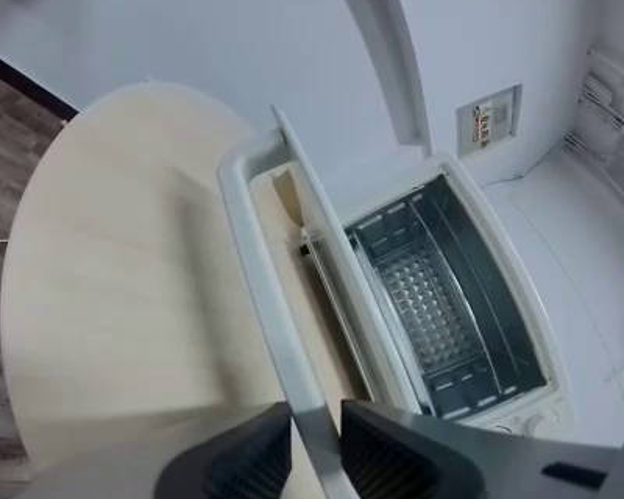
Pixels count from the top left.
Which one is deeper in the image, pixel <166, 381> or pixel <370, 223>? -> Pixel <370, 223>.
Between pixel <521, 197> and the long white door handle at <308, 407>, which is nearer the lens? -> The long white door handle at <308, 407>.
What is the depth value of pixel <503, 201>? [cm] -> 155.9 centimeters.
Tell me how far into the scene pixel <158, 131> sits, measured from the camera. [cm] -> 17.5 centimeters.
